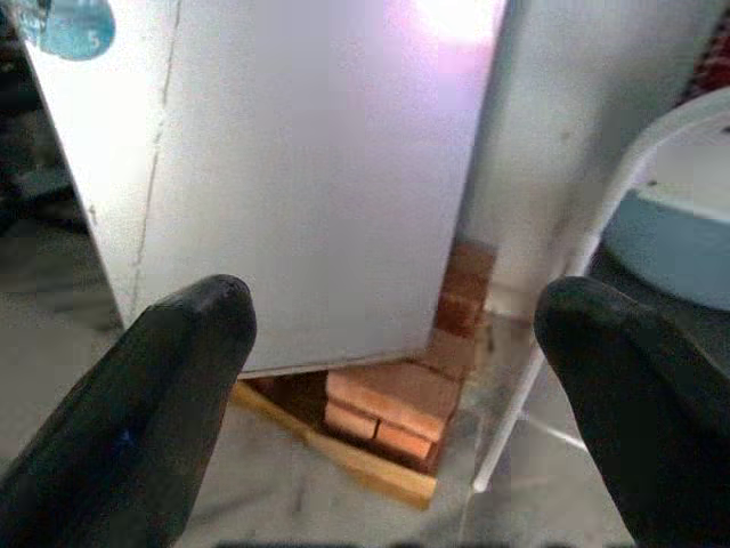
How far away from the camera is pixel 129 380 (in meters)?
0.062

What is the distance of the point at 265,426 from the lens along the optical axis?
0.890 metres

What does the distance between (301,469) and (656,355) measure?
2.801 ft

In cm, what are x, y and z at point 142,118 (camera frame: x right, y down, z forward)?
(-22.0, -15.2, 45.1)

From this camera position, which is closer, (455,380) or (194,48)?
(194,48)

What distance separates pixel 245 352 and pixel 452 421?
0.857 meters

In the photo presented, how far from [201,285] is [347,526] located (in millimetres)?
796

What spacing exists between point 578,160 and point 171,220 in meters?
0.754

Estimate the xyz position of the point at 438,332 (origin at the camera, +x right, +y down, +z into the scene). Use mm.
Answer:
(128, 106, 844)

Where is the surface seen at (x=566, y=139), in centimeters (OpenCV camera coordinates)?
(38.1, -25.8, 88.8)

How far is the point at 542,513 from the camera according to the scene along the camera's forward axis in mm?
792

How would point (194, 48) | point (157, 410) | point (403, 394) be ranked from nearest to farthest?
1. point (157, 410)
2. point (194, 48)
3. point (403, 394)

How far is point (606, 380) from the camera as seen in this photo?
7.9 centimetres

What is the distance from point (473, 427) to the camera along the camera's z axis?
913 millimetres

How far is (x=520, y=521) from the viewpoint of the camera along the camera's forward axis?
2.561 ft

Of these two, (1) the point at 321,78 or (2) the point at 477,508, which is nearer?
(1) the point at 321,78

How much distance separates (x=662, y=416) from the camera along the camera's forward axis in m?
0.065

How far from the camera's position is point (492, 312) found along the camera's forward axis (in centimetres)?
115.6

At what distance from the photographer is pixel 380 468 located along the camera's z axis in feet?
2.615

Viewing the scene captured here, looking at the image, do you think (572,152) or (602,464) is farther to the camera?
(572,152)

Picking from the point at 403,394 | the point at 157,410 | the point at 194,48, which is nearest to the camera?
the point at 157,410

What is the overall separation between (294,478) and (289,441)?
0.072 m

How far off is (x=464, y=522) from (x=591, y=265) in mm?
471
